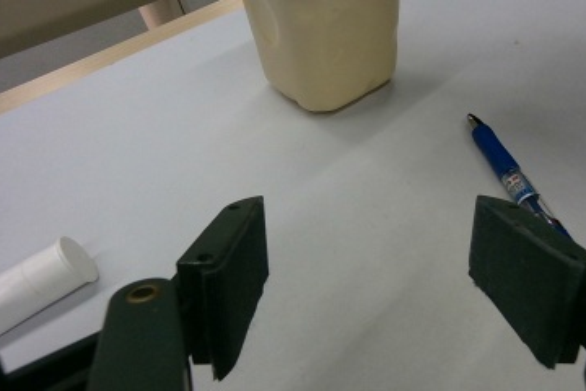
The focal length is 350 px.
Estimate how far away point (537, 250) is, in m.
0.07
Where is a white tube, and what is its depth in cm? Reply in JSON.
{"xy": [39, 277], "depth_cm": 16.2}
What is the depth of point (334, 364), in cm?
14.6
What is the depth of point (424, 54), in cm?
29.6
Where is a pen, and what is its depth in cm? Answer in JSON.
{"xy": [503, 166], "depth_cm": 19.4}
